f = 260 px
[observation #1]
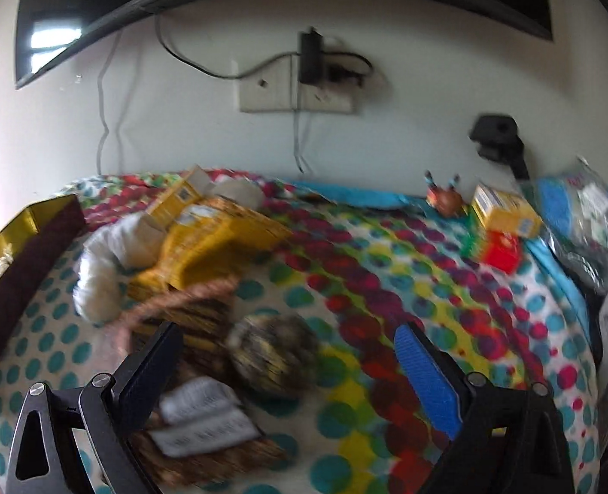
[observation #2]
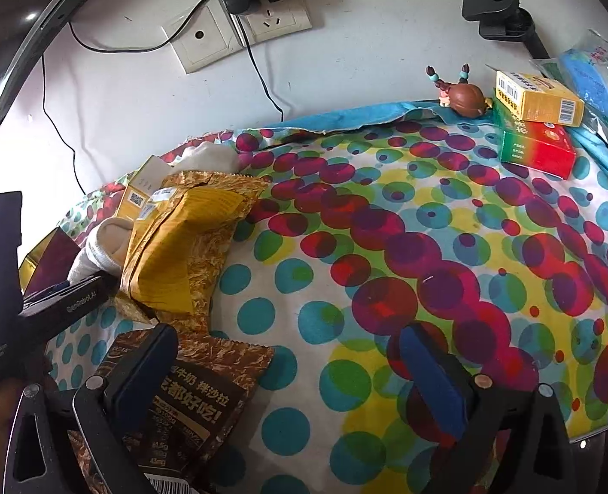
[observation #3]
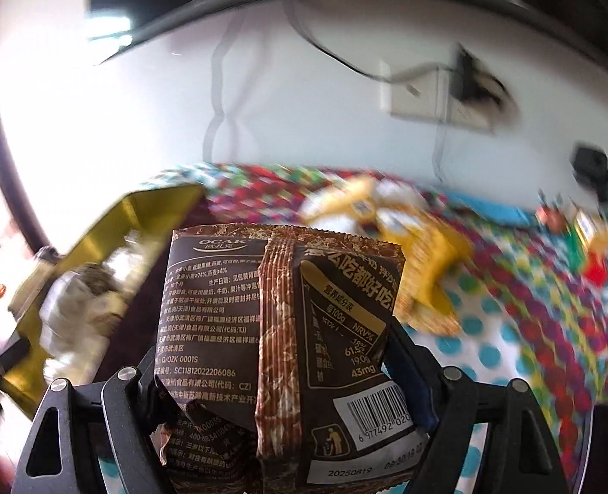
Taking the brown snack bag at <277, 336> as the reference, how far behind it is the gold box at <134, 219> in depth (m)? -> 0.285
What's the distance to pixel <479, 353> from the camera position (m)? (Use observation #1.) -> 0.164
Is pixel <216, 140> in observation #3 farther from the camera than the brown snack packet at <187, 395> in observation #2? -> yes
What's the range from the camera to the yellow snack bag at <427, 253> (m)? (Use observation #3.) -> 0.204
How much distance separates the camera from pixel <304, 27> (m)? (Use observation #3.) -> 0.296
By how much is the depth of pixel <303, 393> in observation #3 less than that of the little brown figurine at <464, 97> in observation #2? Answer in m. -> 0.144
